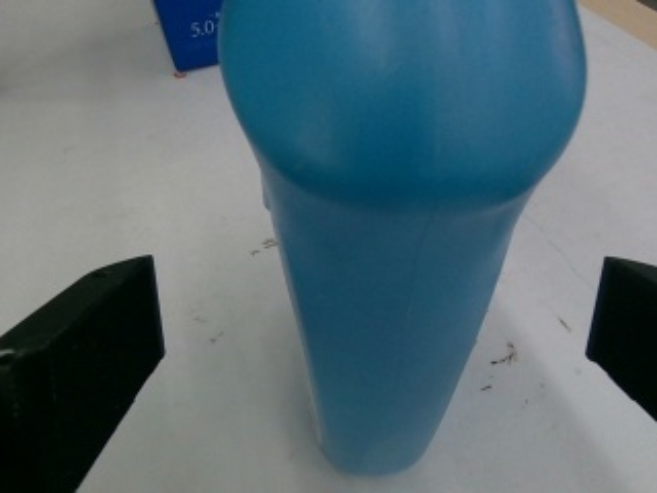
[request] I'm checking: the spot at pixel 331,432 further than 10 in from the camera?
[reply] nope
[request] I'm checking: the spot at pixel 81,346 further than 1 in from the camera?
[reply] yep
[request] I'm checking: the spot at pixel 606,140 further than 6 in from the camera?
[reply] yep
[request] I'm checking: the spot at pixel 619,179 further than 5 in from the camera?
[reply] yep
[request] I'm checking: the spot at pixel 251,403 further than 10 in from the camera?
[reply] nope
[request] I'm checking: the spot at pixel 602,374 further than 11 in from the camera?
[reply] nope
